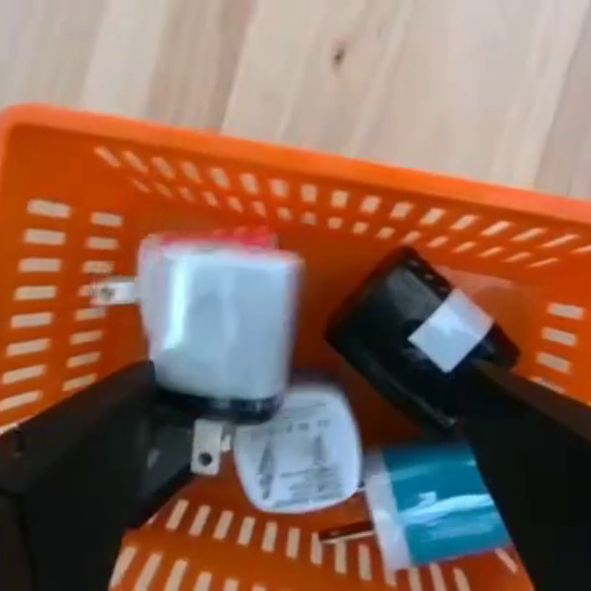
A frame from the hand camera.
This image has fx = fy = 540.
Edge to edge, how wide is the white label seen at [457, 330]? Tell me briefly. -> The white label seen at [457, 330] is roughly 1.6cm across.
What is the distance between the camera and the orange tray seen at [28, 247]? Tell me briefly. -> The orange tray seen at [28, 247] is at a depth of 12.3cm.
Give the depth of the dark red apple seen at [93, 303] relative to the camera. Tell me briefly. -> The camera can't see the dark red apple from here.
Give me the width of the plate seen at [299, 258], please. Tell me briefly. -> I can't spot any plate.
